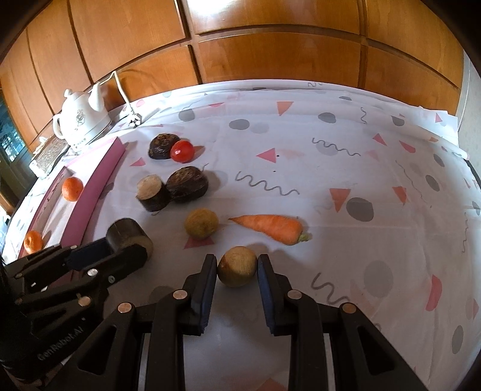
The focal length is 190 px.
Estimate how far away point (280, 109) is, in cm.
24.4
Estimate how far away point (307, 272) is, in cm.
12.0
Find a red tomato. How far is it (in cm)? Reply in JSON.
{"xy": [182, 151], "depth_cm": 20.7}
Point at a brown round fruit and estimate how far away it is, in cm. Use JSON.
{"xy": [237, 265], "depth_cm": 11.0}
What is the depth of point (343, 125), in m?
0.222
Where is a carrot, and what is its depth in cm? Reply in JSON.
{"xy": [284, 230], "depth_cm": 12.7}
